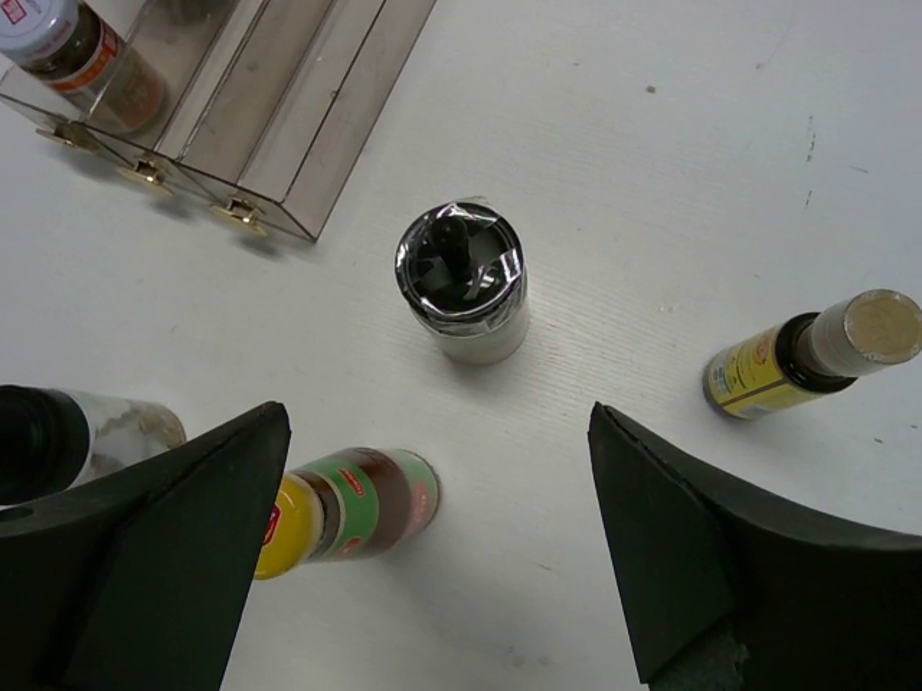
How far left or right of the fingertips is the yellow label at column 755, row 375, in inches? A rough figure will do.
right by 6in
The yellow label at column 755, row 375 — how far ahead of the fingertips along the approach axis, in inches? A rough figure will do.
3in
